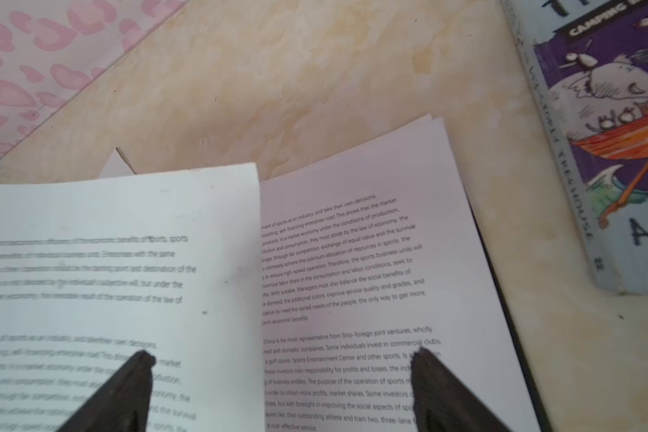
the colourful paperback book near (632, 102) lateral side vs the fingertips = right
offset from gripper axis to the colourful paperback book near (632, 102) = right 0.17m; up 0.05m
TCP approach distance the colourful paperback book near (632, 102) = 0.09m
